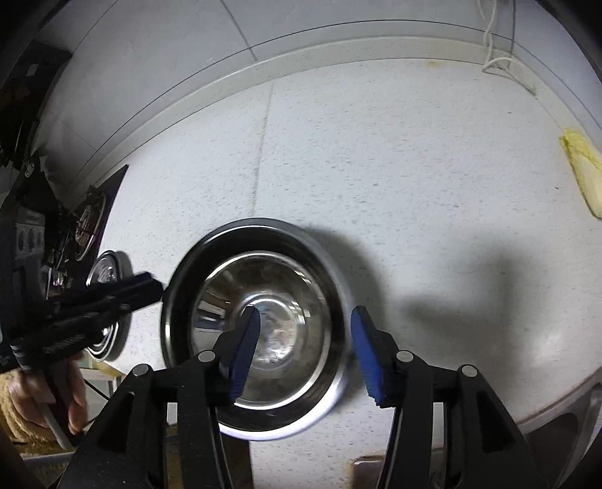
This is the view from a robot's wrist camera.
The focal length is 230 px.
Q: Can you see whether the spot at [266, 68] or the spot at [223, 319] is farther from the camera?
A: The spot at [266, 68].
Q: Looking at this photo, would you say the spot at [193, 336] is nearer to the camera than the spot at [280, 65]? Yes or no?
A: Yes.
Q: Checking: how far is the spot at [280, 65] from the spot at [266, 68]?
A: 2.8 cm.
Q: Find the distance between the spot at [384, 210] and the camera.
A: 20.6 cm.
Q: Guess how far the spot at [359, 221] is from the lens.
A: 21.0 cm.
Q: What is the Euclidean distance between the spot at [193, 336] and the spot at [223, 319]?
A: 3.4 cm.
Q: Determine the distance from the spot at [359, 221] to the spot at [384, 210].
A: 2.7 cm.
